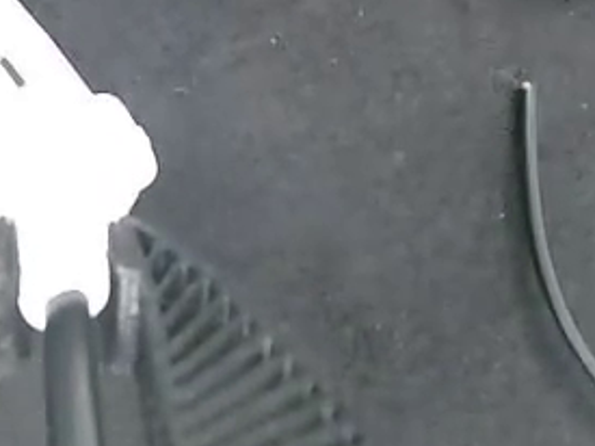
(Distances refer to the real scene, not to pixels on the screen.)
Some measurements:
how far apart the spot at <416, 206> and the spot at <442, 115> about 0.020 m
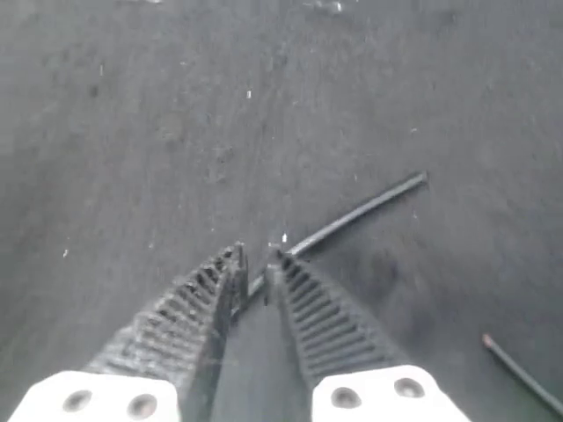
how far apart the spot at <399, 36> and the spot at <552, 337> about 0.126 m
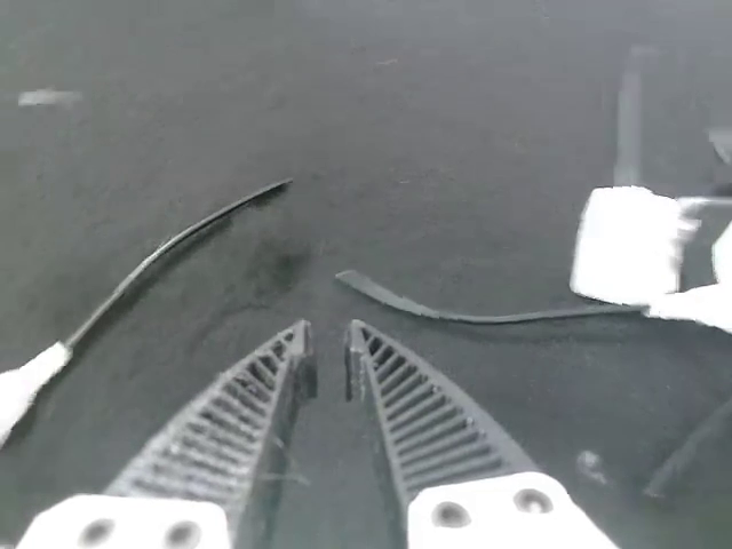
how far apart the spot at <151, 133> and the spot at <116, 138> about 0.018 m
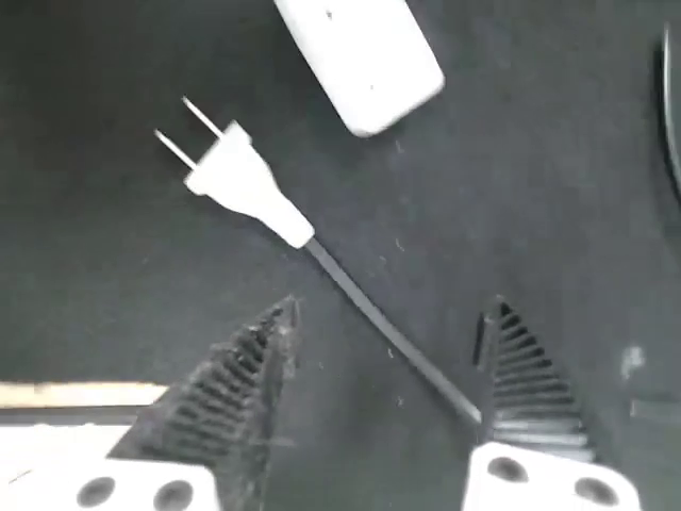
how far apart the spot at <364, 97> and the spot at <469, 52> about 0.048 m
